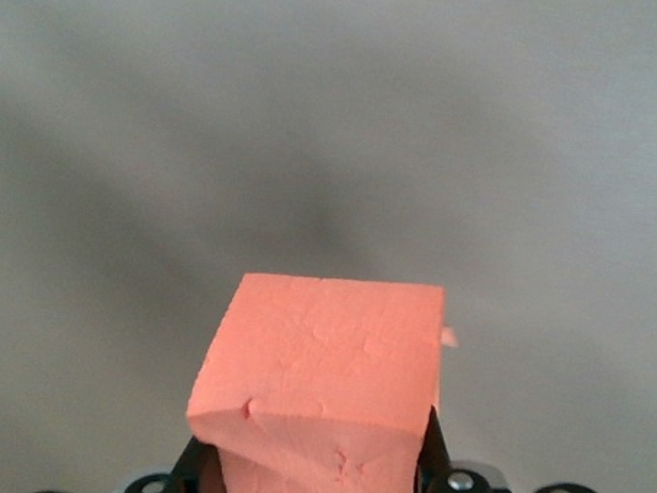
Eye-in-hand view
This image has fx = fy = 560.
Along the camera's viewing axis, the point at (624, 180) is eleven inches out.
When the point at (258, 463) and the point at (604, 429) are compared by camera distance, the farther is the point at (604, 429).
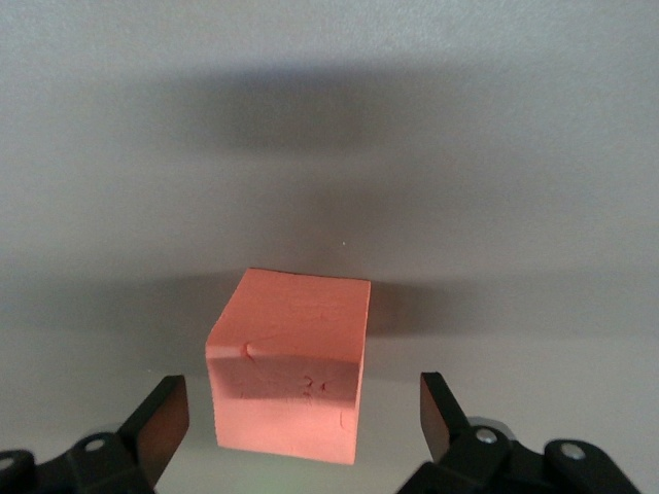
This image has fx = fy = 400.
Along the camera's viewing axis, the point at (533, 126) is six inches out.
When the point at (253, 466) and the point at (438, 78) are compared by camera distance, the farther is the point at (253, 466).
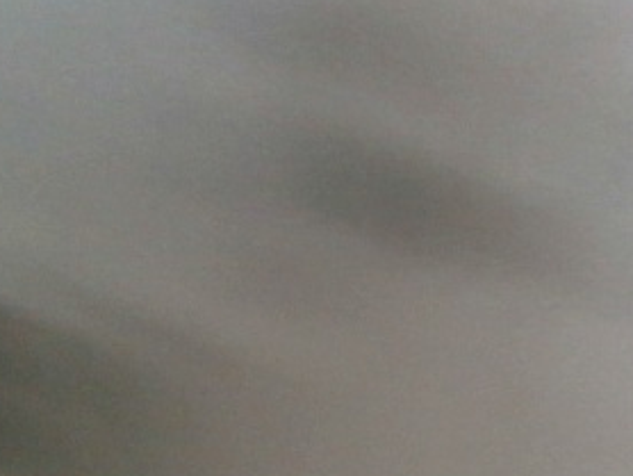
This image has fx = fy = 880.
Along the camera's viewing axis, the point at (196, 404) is sixteen inches out.
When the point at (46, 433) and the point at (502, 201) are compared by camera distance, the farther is the point at (46, 433).
